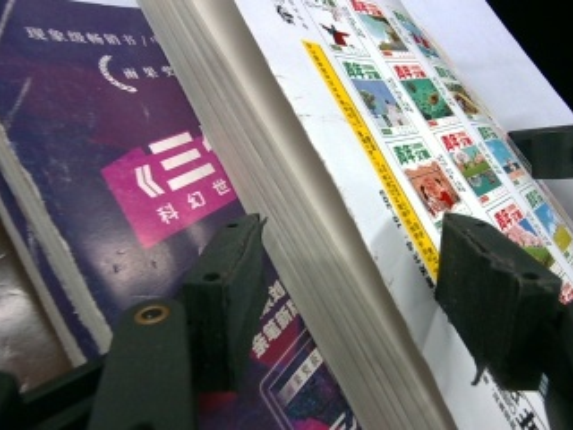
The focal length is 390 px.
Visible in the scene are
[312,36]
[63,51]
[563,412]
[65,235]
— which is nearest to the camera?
[563,412]

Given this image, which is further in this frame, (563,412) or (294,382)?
(294,382)

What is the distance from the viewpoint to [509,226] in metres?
0.15

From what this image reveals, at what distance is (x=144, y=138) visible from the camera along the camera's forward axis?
0.12 m

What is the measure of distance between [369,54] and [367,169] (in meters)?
0.07

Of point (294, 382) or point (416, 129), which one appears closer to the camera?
point (294, 382)

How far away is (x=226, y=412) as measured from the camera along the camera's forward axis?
9.2 cm

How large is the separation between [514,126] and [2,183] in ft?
1.01

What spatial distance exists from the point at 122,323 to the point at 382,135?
10.2cm

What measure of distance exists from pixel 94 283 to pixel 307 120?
7.0 centimetres

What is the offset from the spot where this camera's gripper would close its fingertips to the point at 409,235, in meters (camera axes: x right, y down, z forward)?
(0.018, -0.001, 0.004)

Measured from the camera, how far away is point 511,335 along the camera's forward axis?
63mm

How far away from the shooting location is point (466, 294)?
0.08 m

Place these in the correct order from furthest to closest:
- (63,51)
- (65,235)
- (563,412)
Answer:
(63,51) > (65,235) > (563,412)

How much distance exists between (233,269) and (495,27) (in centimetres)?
40.1

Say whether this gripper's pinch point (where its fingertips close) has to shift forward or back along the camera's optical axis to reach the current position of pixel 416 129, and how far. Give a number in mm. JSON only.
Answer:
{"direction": "forward", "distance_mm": 37}

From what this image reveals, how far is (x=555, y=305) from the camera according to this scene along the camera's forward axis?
0.199 ft

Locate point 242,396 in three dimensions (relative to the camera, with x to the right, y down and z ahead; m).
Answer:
(-0.011, 0.045, 0.097)

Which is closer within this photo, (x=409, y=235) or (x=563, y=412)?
(x=563, y=412)

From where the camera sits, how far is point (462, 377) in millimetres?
99

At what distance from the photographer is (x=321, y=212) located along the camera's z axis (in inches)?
4.23

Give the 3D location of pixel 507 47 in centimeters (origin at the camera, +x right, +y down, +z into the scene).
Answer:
(21.1, -16.0, 35.2)

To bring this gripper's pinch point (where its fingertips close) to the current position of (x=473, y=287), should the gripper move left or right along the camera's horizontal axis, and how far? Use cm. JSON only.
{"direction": "right", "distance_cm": 1.8}

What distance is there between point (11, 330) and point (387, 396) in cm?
9.3

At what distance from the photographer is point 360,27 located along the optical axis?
167mm

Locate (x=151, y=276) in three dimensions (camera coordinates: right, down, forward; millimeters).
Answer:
(-33, 15, 100)

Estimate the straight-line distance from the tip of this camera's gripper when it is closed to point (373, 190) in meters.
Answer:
0.02
